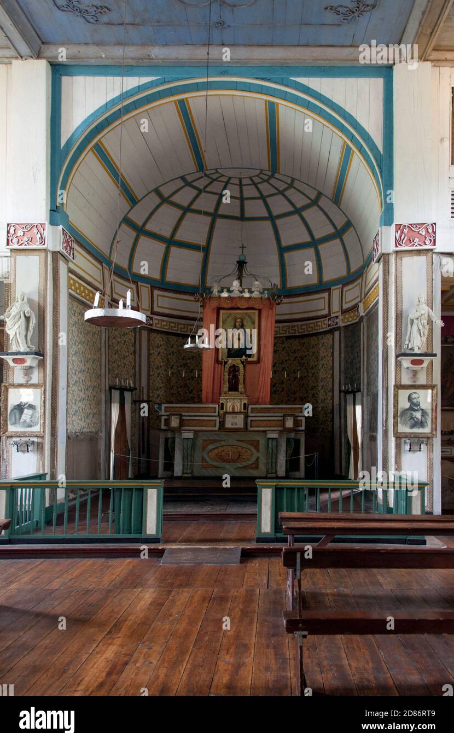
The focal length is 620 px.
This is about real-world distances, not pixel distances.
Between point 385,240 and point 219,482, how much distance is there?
5141 mm

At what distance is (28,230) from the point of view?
844cm

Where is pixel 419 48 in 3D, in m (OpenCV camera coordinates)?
(2.60, -4.29, 8.38)

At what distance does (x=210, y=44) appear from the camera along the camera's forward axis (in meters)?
8.65

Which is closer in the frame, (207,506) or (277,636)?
(277,636)

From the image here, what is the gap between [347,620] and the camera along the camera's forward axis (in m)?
3.39

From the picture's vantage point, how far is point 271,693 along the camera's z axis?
11.1 feet

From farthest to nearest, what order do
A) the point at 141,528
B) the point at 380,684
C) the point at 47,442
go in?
the point at 47,442 > the point at 141,528 > the point at 380,684

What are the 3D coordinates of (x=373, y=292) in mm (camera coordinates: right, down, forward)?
(2371, -1197, 10011)

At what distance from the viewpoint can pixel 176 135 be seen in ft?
32.4

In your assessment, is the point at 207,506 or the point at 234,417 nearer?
the point at 207,506

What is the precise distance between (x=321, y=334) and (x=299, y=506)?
289 inches

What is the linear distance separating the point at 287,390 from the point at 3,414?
741 cm

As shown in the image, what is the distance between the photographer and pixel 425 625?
341cm

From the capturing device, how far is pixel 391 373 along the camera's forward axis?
8437mm

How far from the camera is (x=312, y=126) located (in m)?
9.27

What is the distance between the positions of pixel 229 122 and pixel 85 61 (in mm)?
2328

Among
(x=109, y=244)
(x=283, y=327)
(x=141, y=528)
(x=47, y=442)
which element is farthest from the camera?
(x=283, y=327)

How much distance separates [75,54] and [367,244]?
5368 millimetres

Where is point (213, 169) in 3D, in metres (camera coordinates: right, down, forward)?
(-0.25, -3.66, 11.50)

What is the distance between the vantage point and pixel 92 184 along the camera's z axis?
31.5 ft

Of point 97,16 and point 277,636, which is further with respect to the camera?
point 97,16

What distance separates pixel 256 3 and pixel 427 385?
210 inches
